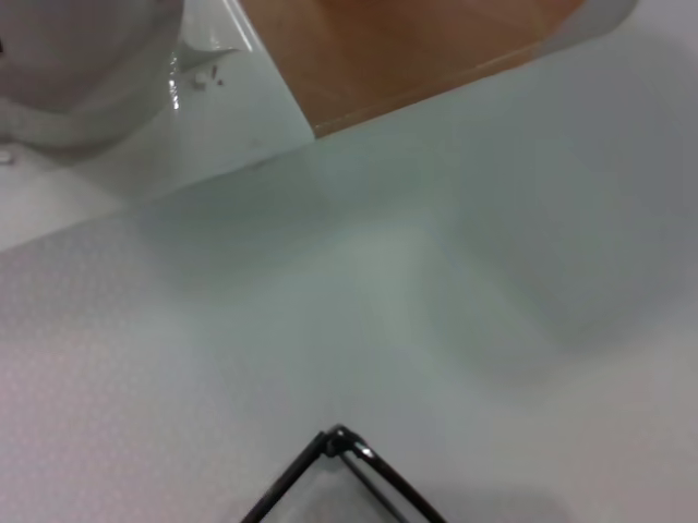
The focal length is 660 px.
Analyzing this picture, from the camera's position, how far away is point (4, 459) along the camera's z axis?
0.629 ft

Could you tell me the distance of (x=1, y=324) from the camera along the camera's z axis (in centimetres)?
19.8

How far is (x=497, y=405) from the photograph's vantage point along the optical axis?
0.746 feet

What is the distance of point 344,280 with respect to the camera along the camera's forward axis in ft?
0.74

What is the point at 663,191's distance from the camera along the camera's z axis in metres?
0.26

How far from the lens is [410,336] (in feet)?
0.74

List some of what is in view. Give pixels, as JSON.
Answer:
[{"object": "glasses", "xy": [339, 440]}]

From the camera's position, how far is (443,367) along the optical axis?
8.92 inches
